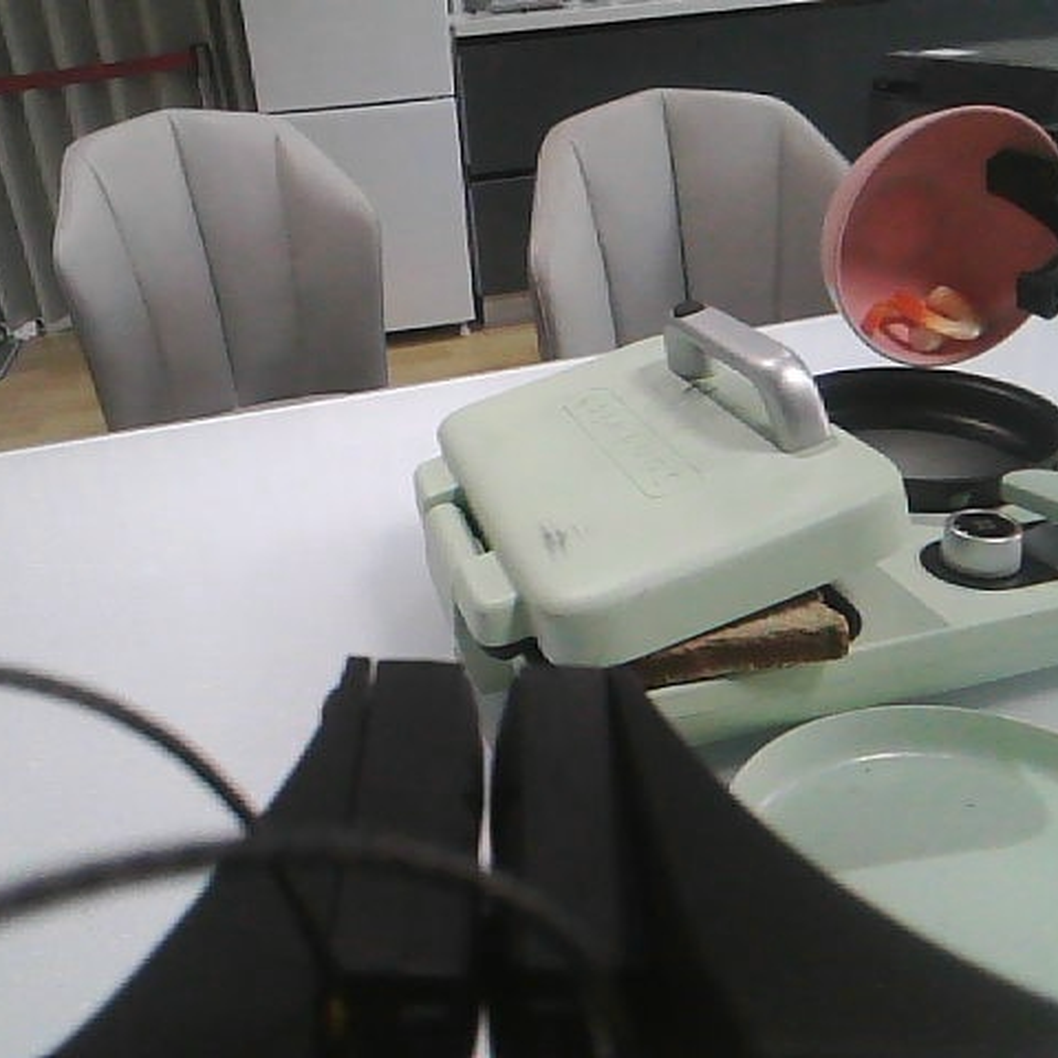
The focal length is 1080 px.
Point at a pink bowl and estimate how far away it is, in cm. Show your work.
Location: (915, 225)
Opposite edges: (939, 363), (945, 111)
Apparent size = √((945 - 939)² + (363 - 111)²) = 252 px
Actual size ≈ 12.9 cm
Distance from the camera = focal length · actual size / apparent size = 1080 · 12.9 / 252 = 55.3 cm
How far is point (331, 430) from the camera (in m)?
0.877
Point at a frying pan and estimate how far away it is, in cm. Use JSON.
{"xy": [955, 428], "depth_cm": 65.3}
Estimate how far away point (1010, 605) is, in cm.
47.5
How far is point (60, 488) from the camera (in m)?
0.815
